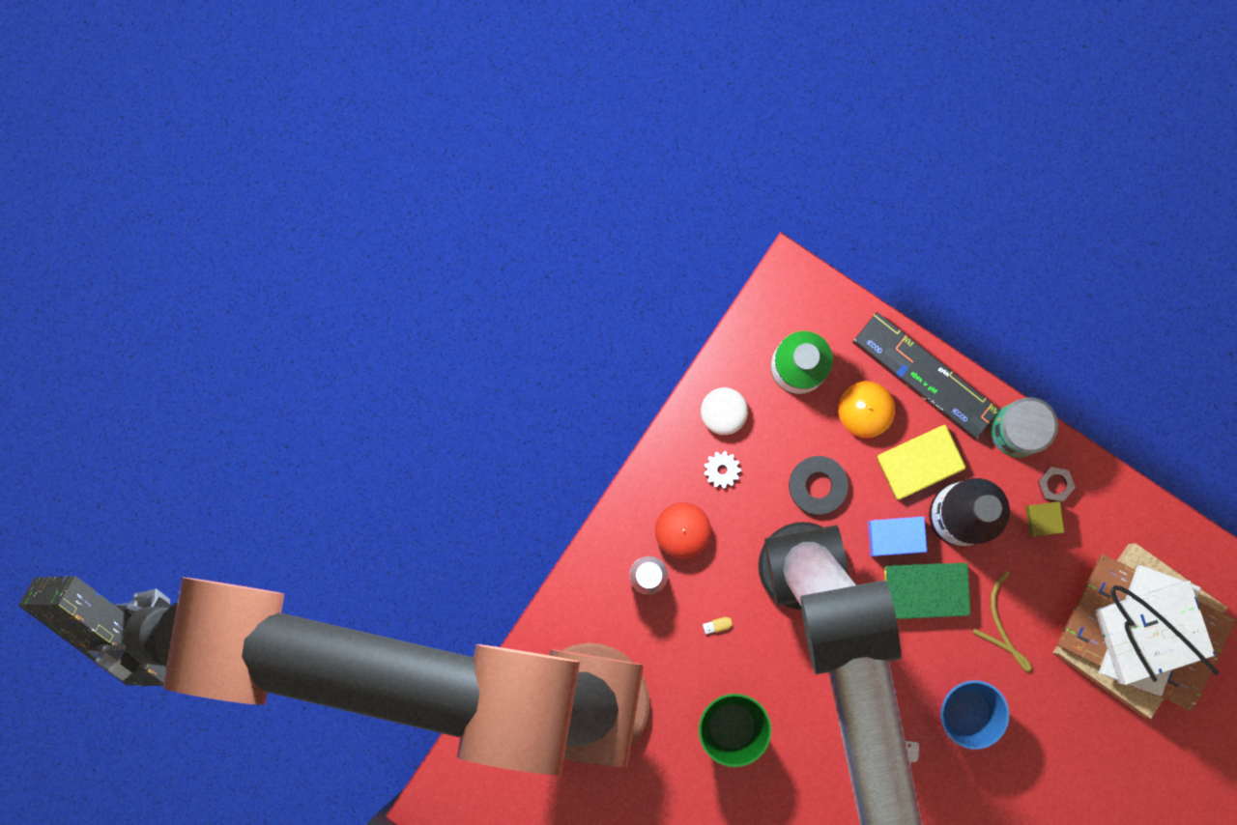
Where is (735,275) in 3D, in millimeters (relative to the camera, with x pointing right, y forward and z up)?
(167, 4553, 195)

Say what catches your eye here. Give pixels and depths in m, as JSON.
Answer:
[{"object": "sponge", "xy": [921, 462], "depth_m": 3.851}]

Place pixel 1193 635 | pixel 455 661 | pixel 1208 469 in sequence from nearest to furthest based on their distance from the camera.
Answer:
pixel 455 661 < pixel 1193 635 < pixel 1208 469

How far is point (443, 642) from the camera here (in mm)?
4524

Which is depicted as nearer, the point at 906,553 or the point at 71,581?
the point at 71,581

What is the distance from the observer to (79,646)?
3.582m

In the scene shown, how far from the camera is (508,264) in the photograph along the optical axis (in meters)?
4.554

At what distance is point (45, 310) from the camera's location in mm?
4551

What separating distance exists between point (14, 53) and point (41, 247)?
28.2 centimetres

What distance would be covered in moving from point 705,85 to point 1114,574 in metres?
1.122

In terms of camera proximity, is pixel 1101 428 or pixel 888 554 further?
pixel 1101 428

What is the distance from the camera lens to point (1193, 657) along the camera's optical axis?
12.126 feet

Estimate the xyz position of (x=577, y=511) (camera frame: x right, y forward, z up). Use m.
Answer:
(-0.058, 4.534, -0.141)

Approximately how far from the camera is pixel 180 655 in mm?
3329

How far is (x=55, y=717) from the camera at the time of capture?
4518 mm

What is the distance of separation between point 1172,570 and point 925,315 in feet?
2.749

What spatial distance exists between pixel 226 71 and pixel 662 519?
45.15 inches

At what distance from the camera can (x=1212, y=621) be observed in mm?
3786
